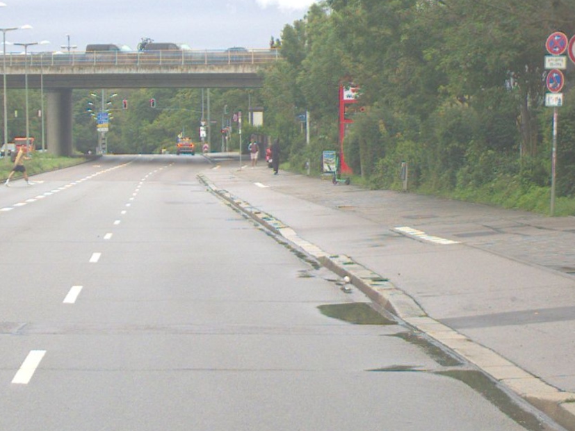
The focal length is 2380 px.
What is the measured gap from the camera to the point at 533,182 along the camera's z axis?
51164 mm

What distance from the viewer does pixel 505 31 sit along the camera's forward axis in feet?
174

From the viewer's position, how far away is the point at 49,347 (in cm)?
1847

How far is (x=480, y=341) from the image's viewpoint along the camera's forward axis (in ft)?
63.1

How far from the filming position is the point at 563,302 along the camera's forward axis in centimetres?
2226

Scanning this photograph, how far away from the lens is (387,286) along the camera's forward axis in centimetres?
2576

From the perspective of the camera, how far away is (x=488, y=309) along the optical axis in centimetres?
2236

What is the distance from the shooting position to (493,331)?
19941 millimetres
